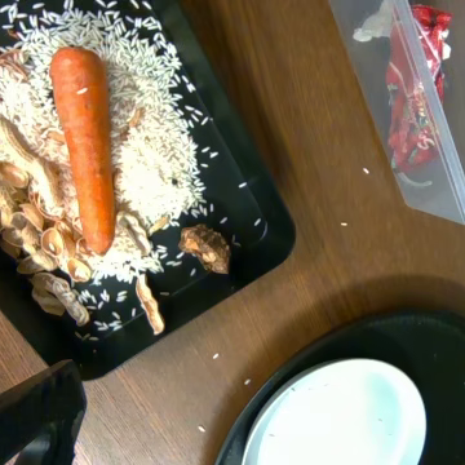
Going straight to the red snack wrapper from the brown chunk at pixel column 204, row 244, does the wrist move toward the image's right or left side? right
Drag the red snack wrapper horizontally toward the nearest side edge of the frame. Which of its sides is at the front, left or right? right
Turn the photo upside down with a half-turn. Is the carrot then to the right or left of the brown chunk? right
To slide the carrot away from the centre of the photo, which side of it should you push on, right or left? right
